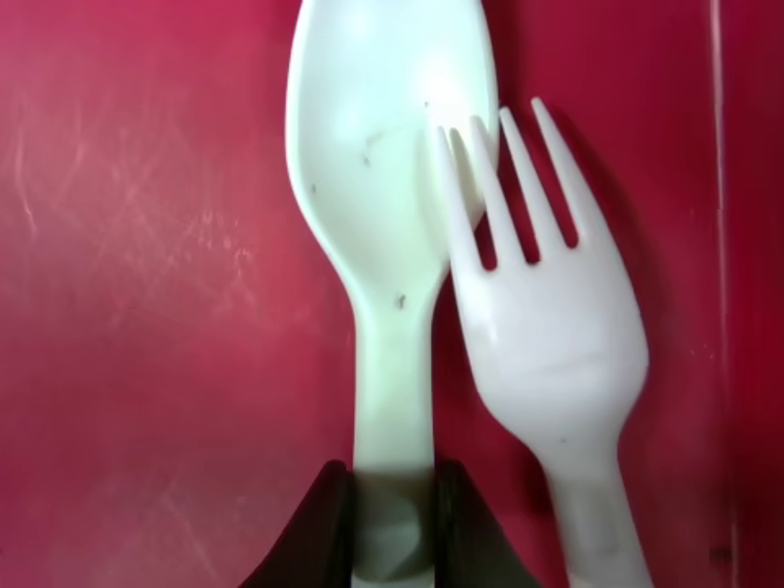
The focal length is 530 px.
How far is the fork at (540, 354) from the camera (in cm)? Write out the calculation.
Physical span ≈ 2.6 cm
Opposite edges: (472, 371), (642, 330)
Span in the image = sqrt((642 - 472)^2 + (371 - 330)^2) = 175 px
Distance from the camera = focal length * physical span / span in the image = 530 * 2.6 / 175 = 7.9 cm
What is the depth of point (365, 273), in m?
0.083
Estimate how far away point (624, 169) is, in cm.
8.6
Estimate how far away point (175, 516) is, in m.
0.110
